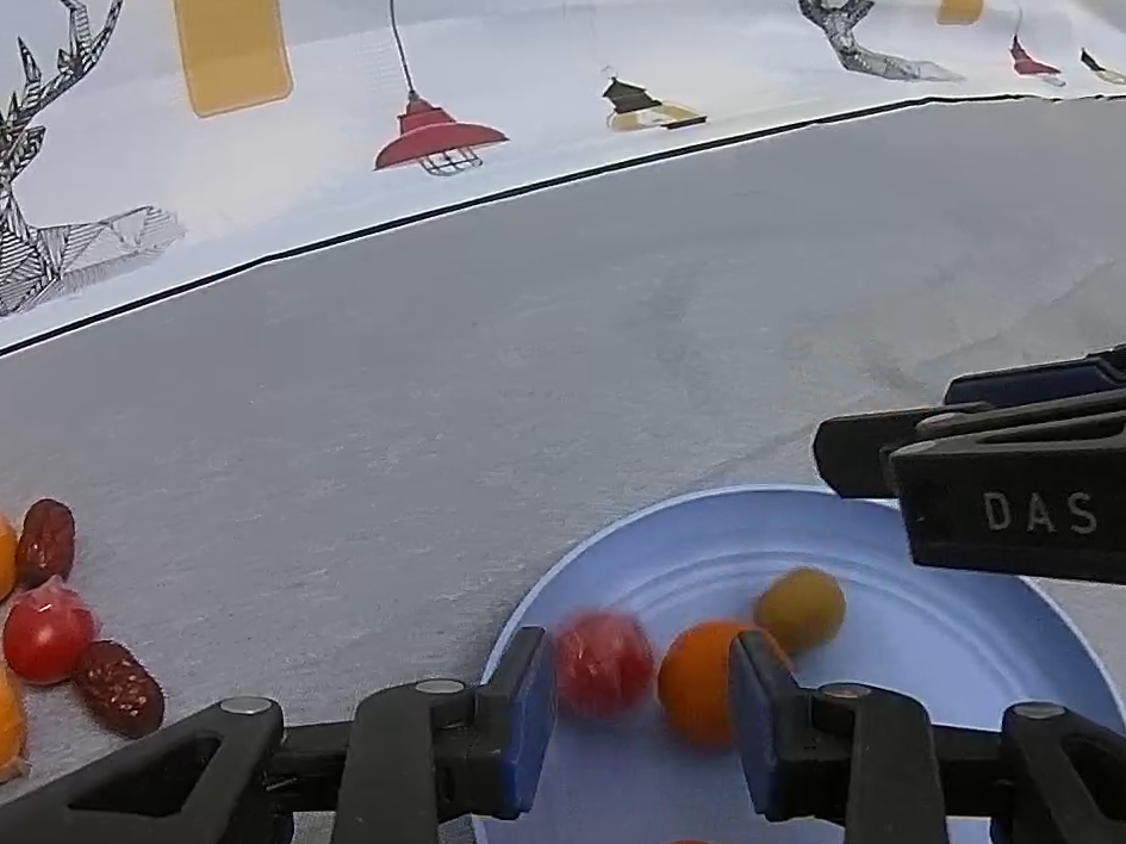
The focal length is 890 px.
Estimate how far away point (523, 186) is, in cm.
45.5
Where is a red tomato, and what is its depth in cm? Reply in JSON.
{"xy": [47, 626], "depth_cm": 21.4}
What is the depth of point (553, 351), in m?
0.366
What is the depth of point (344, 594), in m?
0.270
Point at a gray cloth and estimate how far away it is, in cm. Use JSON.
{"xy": [324, 464], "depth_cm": 30.6}
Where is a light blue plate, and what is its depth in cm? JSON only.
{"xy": [959, 641], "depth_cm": 27.9}
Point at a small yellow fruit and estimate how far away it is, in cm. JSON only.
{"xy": [801, 609], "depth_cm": 26.4}
